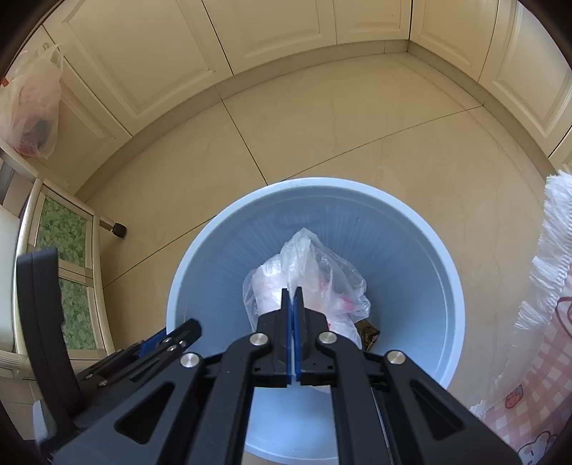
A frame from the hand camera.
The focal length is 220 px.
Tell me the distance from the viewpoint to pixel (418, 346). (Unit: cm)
Pixel (418, 346) sits about 16.6cm away.

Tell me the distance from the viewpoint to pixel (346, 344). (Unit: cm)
Pixel (346, 344) sits about 7.5cm away.

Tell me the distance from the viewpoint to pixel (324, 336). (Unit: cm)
Pixel (324, 336) sits about 8.0cm away.

